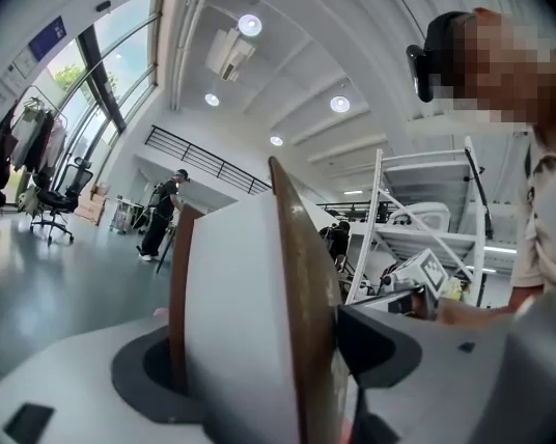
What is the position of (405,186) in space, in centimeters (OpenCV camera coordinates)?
(98.7, -28.8, 101.9)

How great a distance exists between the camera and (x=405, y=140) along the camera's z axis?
1396 millimetres

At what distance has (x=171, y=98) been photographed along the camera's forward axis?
14.023 ft

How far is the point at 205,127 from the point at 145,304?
6773 mm

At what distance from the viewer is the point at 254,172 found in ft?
22.938

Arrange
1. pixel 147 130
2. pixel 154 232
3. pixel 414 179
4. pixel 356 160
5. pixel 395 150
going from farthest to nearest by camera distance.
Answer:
pixel 356 160
pixel 147 130
pixel 154 232
pixel 395 150
pixel 414 179

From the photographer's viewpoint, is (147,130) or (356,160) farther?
(356,160)

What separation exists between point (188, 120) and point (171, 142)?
1144 mm

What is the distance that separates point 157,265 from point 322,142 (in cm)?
714.8

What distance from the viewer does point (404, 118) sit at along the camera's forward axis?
46.21 inches

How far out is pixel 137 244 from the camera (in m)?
2.713

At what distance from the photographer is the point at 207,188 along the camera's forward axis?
6101 mm

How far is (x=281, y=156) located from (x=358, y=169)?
3.719 metres

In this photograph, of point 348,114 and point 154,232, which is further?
point 348,114

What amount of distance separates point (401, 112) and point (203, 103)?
7.135 metres

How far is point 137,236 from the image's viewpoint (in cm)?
336.9

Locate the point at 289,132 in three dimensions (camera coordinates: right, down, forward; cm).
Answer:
(54.0, -399.1, 643.6)

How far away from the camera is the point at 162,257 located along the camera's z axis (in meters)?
1.936

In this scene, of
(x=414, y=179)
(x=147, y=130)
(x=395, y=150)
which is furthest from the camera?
(x=147, y=130)

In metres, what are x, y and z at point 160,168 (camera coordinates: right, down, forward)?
(-4.585, -2.149, 5.104)

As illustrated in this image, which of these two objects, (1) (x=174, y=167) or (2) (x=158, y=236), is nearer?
(2) (x=158, y=236)

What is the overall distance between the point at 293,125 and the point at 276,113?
32.86 inches

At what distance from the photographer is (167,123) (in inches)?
190.89
